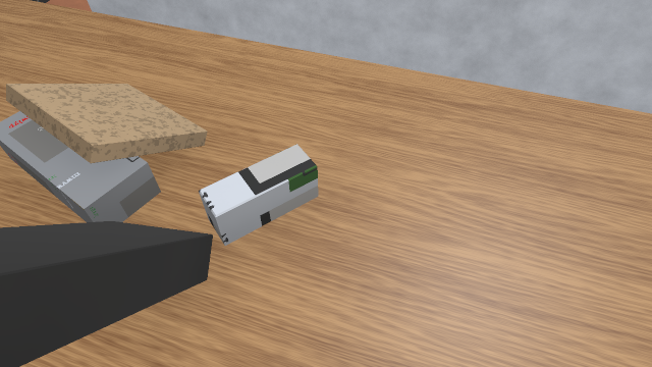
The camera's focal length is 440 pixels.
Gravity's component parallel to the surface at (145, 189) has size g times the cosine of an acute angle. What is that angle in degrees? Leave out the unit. 0
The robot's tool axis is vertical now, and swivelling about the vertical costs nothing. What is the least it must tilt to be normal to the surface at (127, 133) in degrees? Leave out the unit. 31
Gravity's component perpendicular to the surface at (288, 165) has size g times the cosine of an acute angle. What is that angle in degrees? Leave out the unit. 0
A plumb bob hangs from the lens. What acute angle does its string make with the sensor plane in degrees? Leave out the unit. 50
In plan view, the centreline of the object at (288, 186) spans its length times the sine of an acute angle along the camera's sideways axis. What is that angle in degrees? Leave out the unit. 56
